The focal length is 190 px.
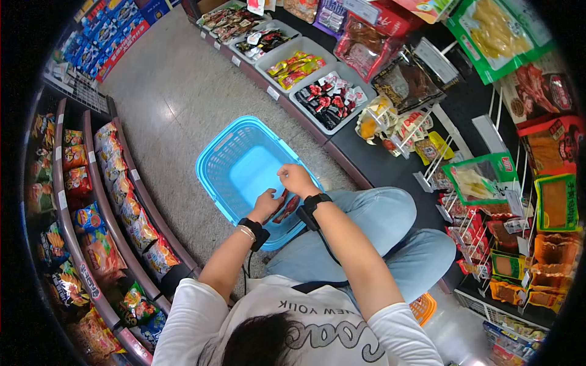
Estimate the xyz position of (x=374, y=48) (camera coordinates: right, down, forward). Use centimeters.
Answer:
(16.4, -32.4, 34.7)

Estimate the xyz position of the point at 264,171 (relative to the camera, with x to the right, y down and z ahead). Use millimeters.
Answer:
(-213, -58, 939)

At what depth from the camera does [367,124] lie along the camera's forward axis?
0.620 meters

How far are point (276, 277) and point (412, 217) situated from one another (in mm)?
368

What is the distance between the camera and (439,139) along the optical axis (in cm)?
55.9

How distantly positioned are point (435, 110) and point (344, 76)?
43.8 cm

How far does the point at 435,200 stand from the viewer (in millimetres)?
765

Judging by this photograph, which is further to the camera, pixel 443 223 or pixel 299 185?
pixel 443 223

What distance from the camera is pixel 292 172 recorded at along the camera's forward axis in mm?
466

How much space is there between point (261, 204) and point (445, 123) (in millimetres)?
714

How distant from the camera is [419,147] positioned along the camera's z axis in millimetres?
696

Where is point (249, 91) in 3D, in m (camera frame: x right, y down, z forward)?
(-0.315, -0.507, 0.921)

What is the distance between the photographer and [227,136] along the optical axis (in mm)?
648

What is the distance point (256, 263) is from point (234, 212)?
371mm

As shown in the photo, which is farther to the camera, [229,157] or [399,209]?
[229,157]

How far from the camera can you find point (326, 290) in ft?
1.294

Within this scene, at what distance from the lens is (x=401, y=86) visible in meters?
0.378

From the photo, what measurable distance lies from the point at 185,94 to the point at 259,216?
3.300 ft

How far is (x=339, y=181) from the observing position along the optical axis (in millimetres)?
919

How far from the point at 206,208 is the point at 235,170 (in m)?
0.251
